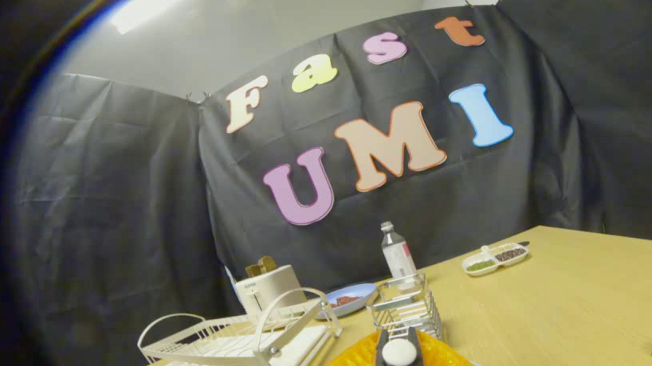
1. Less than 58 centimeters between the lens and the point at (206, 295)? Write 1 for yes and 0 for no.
0
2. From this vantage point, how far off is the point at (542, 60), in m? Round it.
Approx. 0.67 meters
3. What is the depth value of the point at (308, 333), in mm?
Approx. 419 millimeters
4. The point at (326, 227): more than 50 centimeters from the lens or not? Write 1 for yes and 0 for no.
1
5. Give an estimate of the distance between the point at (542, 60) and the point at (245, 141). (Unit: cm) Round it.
Approx. 135 centimeters
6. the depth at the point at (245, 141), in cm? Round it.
Approx. 122 centimeters
